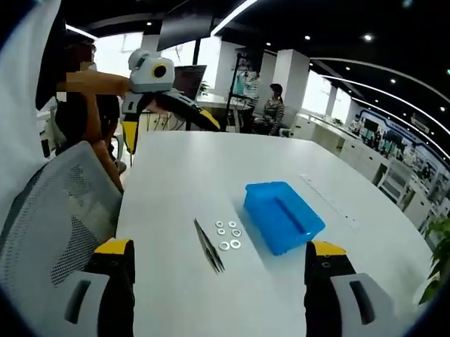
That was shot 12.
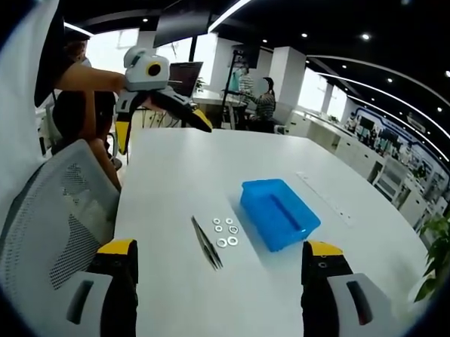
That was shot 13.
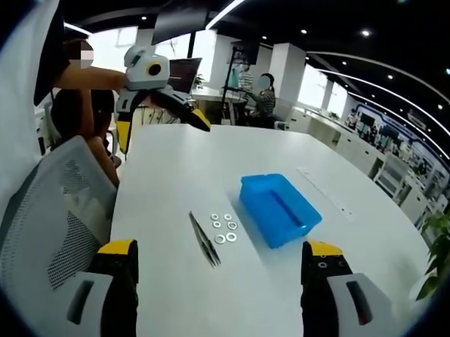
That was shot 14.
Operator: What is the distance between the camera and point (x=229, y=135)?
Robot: roughly 28.0 in
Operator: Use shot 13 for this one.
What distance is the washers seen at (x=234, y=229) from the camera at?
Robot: roughly 11.9 in
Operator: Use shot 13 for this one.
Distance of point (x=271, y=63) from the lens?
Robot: roughly 145.1 in
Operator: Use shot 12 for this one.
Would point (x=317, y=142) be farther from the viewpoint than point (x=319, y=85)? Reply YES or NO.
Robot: NO
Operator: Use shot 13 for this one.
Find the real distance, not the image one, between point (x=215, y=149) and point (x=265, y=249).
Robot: roughly 16.7 in
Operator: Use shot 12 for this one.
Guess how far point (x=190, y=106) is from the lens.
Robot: roughly 10.2 in
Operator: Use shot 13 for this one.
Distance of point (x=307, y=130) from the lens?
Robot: roughly 109.1 in
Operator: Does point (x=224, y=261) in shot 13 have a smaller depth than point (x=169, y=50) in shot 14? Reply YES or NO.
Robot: YES
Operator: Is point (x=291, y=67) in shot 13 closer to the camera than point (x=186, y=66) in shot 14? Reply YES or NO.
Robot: NO
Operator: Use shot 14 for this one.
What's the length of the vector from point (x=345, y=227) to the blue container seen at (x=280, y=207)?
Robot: roughly 8.3 in
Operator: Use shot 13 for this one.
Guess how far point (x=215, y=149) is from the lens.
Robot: roughly 23.9 in
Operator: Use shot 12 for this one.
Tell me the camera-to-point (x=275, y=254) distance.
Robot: roughly 10.1 in
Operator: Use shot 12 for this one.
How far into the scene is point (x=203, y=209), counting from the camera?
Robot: roughly 13.2 in
